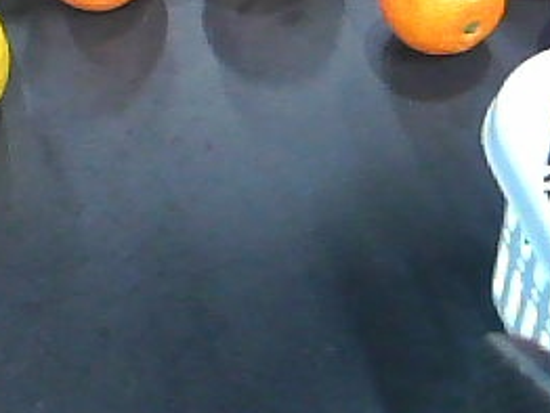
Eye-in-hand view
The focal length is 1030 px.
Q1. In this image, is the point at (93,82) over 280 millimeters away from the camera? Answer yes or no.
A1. yes

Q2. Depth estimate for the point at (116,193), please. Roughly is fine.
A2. ~61 centimeters

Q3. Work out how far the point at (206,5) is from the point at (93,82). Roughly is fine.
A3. ~10 centimeters

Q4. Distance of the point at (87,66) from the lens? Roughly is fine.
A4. ~67 centimeters

